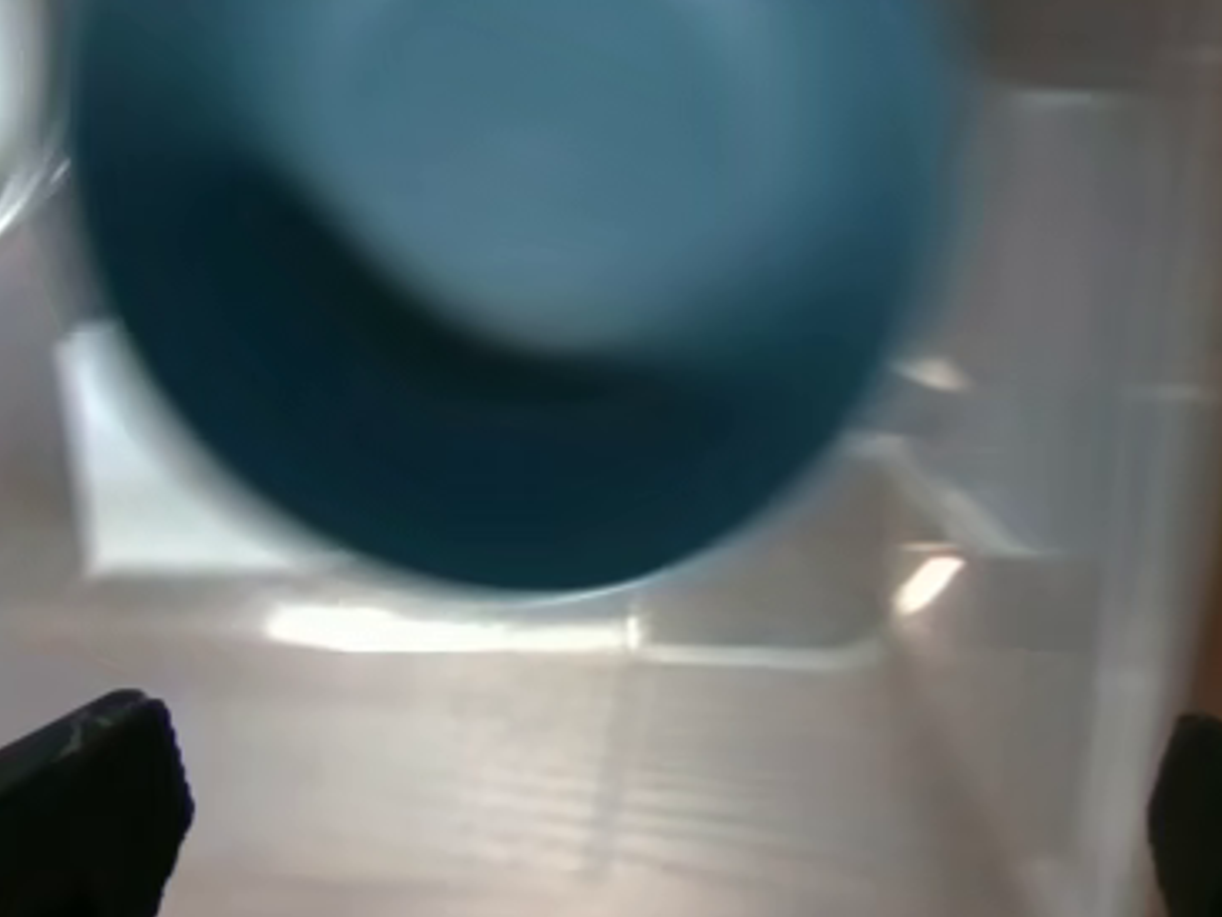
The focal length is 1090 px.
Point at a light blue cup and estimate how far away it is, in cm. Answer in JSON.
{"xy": [515, 52], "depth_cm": 25.9}
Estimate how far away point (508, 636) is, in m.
0.33
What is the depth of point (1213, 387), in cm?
30.4
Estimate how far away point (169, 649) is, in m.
0.34
